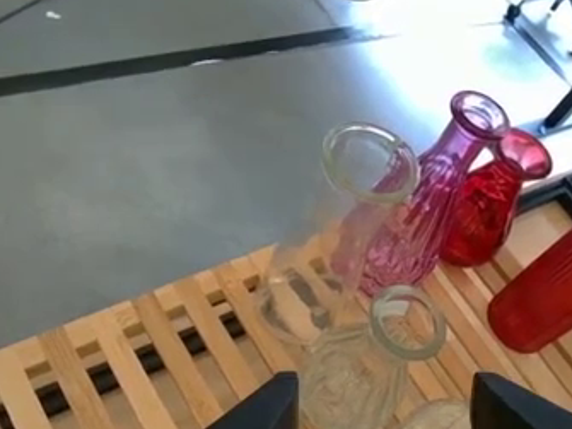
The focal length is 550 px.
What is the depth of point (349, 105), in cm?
216.4
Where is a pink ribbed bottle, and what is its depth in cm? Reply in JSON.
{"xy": [405, 246], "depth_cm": 35.8}
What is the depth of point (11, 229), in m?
1.44
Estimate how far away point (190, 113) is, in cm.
186.2
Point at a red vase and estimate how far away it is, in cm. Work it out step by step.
Position in the image: (482, 217)
Opposite edges: (450, 262), (533, 136)
Span in pixels = √((533 − 450)² + (262 − 136)²) = 151 px
Real span ≈ 10.9 cm
Depth = focal length × real span ÷ span in pixels = 550 × 10.9 ÷ 151 = 39.7 cm
